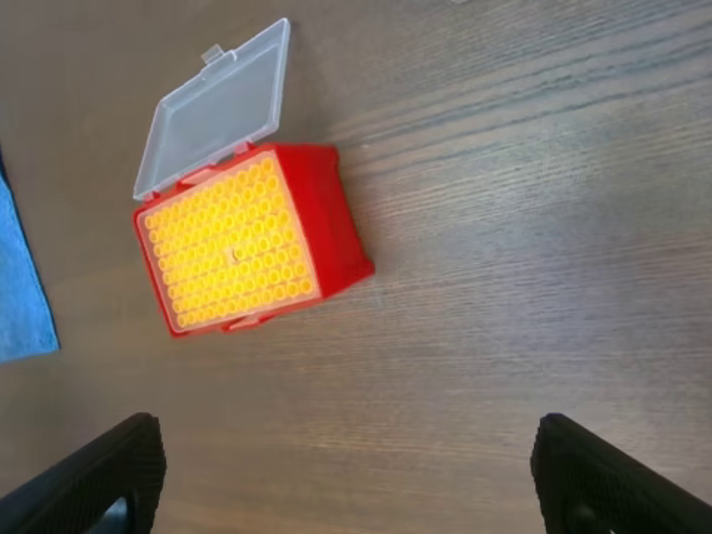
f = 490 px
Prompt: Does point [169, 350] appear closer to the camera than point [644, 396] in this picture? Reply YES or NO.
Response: NO

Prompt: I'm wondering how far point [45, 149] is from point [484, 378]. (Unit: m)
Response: 0.421

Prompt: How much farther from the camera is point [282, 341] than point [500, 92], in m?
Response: 0.097

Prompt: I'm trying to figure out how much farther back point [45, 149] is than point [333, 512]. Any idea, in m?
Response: 0.086

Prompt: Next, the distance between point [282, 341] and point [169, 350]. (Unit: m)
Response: 0.121

